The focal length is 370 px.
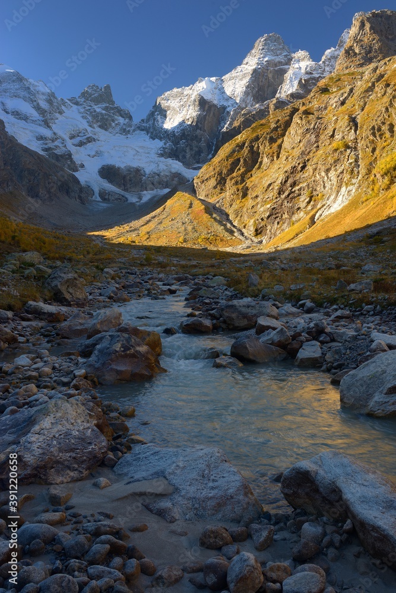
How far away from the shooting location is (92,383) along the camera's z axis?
9805 mm

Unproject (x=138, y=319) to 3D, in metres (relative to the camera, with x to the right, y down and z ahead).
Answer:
(-2.83, 1.08, 17.56)

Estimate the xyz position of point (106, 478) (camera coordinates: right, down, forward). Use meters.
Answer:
(-1.39, 2.77, 5.65)

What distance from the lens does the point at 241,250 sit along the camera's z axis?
79375mm

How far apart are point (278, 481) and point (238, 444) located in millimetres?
1291

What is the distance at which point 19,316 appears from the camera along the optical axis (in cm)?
1553

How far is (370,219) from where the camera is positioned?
55125 mm

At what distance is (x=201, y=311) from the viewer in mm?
18969

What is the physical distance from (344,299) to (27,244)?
23.3m

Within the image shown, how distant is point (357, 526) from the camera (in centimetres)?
407

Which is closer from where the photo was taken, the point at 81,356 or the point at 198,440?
the point at 198,440

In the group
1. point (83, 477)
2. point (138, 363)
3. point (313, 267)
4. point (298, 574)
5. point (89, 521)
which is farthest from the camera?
point (313, 267)

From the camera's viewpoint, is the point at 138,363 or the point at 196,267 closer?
the point at 138,363

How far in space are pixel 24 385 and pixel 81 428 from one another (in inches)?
131

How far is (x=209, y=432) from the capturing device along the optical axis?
732 centimetres

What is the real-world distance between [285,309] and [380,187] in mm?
56503

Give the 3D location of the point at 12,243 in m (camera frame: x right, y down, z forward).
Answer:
(-13.68, -3.92, 27.52)

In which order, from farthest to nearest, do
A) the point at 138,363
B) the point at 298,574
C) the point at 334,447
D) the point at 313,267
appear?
1. the point at 313,267
2. the point at 138,363
3. the point at 334,447
4. the point at 298,574

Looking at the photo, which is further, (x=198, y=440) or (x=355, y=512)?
(x=198, y=440)

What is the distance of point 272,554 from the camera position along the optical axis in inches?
162

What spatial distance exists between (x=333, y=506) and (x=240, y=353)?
7465 mm

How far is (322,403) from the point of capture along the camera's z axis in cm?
860

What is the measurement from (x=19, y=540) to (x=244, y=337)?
923 cm
